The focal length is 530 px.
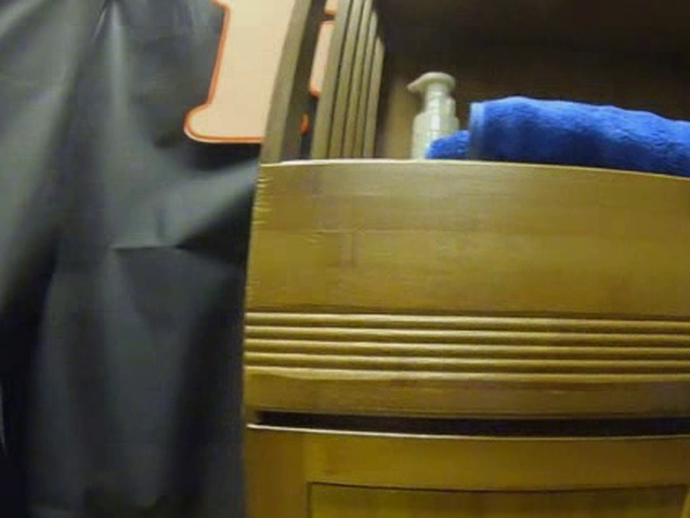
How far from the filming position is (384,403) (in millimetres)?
242

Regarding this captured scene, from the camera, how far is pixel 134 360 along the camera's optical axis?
60.7 cm

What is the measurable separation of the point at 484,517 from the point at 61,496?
21.28 inches

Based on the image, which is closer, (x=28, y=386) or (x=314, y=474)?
(x=314, y=474)

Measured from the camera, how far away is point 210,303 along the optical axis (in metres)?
0.636

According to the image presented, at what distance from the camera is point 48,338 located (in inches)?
22.19

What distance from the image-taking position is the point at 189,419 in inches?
24.04

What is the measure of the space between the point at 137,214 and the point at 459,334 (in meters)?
0.546

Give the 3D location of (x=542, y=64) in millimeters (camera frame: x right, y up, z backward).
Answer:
(257, 318, -643)

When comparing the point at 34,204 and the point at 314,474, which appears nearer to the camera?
the point at 314,474

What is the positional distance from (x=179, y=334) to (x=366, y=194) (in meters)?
0.441

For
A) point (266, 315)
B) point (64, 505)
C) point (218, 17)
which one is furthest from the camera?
point (218, 17)

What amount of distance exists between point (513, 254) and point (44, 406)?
573 millimetres

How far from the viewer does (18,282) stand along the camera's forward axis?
52.2 centimetres

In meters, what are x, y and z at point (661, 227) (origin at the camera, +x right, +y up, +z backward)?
(0.160, 0.024, -0.231)

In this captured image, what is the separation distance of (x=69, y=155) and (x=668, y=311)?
2.334ft

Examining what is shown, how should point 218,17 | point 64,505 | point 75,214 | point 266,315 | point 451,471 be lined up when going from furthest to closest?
point 218,17
point 75,214
point 64,505
point 266,315
point 451,471

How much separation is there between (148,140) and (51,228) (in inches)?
7.84

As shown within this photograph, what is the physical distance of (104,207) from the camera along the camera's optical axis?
25.57 inches

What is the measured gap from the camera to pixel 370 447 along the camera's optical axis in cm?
24.1

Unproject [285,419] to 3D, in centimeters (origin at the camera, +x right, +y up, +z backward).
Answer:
(-3.3, -9.4, -26.0)

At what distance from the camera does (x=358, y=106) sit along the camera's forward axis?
564 mm

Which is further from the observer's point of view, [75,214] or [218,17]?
[218,17]
